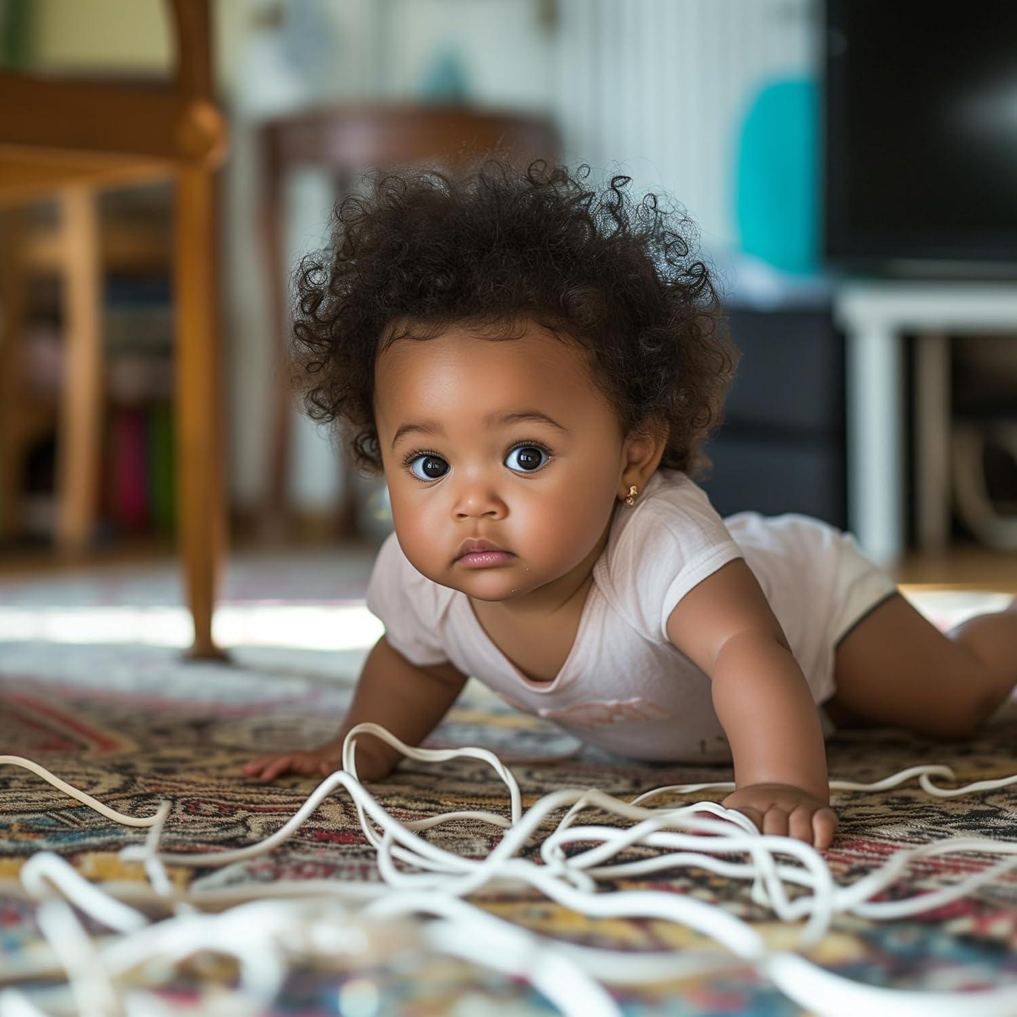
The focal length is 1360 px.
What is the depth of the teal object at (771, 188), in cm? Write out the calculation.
Opposite edges: (780, 79), (780, 271)
True size: about 37.1 cm
Size in pixels = 271 - 79 = 192 px
Distance = focal length * true size / size in pixels = 1360 * 37.1 / 192 = 262.8 cm
